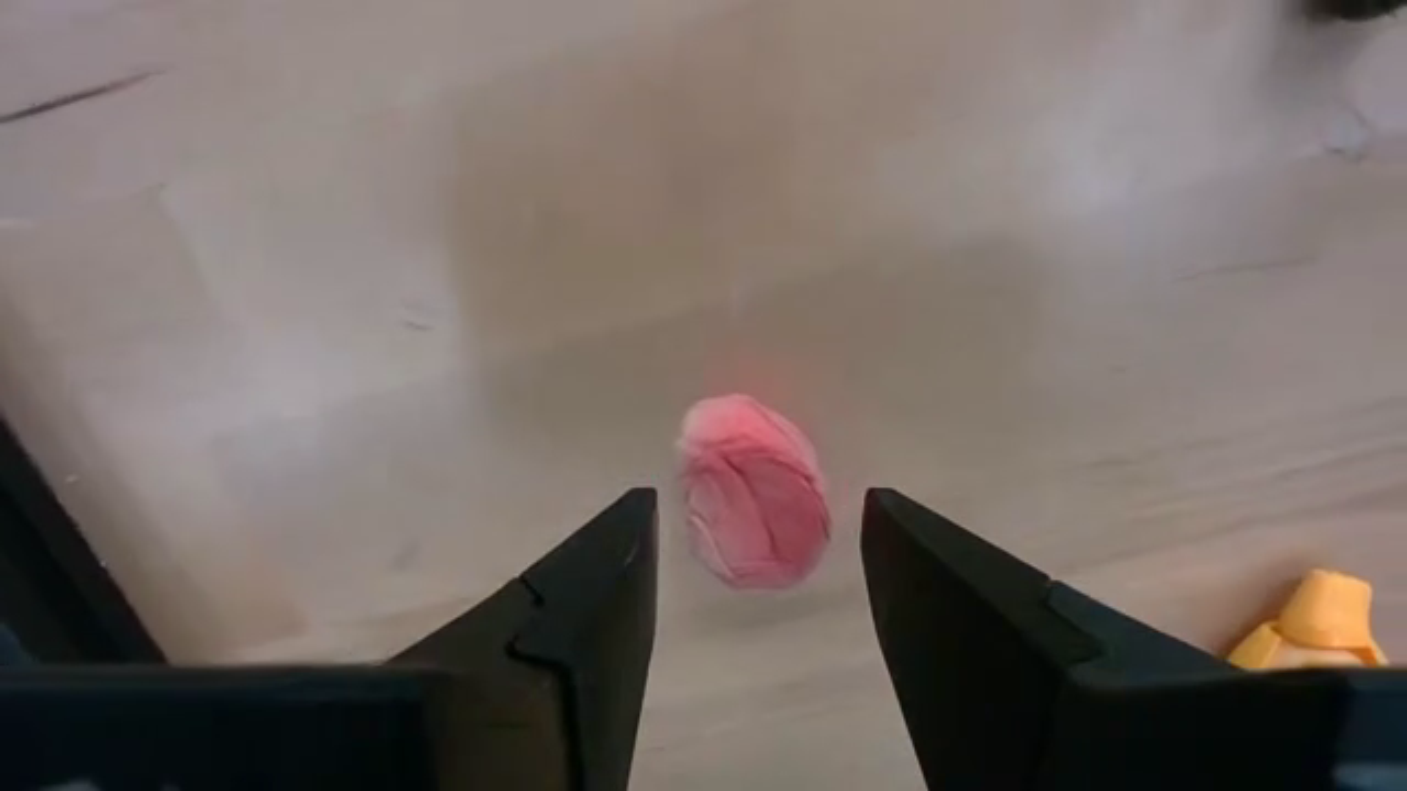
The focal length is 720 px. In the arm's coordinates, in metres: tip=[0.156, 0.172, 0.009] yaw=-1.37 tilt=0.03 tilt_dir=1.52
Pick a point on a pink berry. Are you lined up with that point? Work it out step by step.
Pink berry: pixel (752, 488)
Going straight down, the gripper lands at: (773, 516)
Gap right in the image ≈ -0.003 m
Gap up in the image ≈ 0.005 m
Image right, in the arm's axes = (cos(yaw), sin(yaw)) = (cos(-1.37), sin(-1.37)) = (0.199, -0.980)
Image up, in the arm's axes = (-sin(yaw), cos(yaw)) = (0.980, 0.199)
Move = gap right × image right + gap up × image up = -0.003 × (0.199, -0.980) + 0.005 × (0.980, 0.199) = (0.004, 0.004) m
Goal = tip + move = (0.156, 0.172) + (0.004, 0.004) = (0.160, 0.176) m
Distance to move = √(0.004² + 0.004²) = 0.006 m
Lined up (within 0.02 m)? 0.006 < 0.02, so yes
